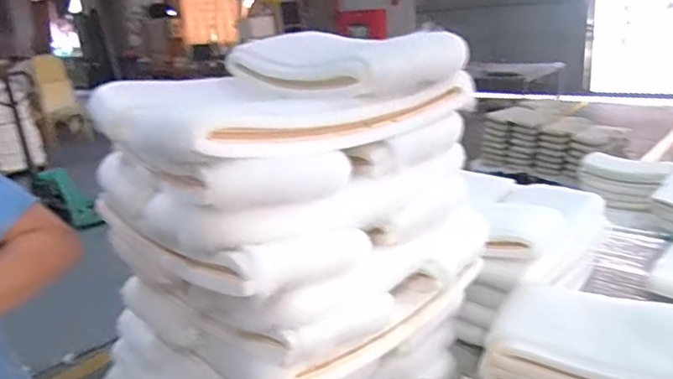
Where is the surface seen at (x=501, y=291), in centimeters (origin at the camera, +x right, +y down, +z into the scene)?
(30.9, 19.1, 100.1)

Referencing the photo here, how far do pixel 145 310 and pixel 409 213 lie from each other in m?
0.465

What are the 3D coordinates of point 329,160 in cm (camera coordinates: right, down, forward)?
(-0.9, -3.5, 65.2)

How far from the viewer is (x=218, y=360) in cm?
74.8

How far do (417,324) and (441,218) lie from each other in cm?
16.9

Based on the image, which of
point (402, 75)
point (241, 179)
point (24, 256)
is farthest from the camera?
point (24, 256)

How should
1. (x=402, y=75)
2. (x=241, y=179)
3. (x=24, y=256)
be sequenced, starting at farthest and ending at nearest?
(x=24, y=256)
(x=402, y=75)
(x=241, y=179)

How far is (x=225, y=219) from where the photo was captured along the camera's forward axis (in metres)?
0.579

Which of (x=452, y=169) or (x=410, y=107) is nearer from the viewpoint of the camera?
(x=410, y=107)

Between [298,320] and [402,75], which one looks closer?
[298,320]

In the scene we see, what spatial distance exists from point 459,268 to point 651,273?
0.740 metres

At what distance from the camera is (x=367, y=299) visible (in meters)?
0.713

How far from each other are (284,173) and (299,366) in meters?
0.238

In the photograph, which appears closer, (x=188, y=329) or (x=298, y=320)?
(x=298, y=320)

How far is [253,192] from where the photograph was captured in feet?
1.928

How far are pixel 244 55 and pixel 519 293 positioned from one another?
0.619m

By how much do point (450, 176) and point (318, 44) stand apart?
0.975 feet

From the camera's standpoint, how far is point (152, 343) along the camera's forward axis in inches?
36.07

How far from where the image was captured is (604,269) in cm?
138.7

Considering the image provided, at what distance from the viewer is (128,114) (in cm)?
73.1

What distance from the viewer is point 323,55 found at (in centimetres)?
80.3

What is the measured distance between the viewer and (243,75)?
3.074 feet

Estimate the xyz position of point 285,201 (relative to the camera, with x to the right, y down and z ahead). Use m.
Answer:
(-0.058, 0.014, 0.613)
